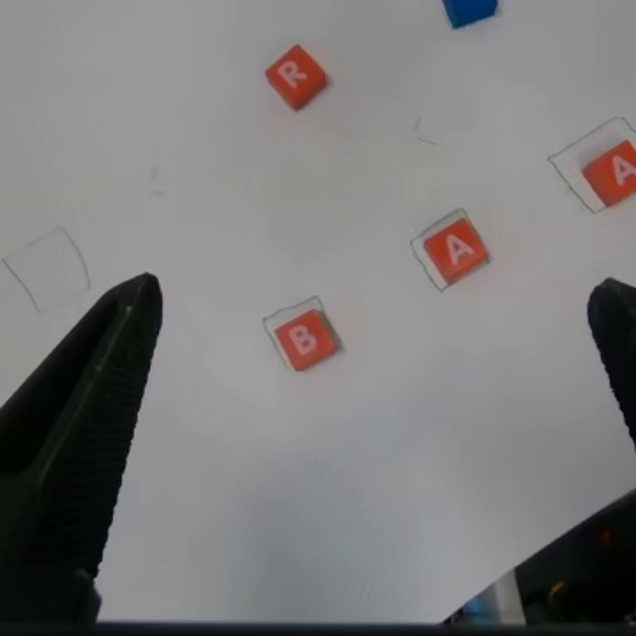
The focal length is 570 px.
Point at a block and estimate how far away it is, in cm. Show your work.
Position in the image: (295, 76)
Endpoints: (279, 58), (314, 96)
Apparent size = √((314 - 279)² + (96 - 58)²) = 52 px
Physical size ≈ 3.4 cm
Distance = focal length × physical size / apparent size = 570 × 3.4 / 52 = 37.3 cm
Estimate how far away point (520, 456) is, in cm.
35.7
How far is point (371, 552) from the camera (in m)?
0.357
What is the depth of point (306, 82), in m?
0.379
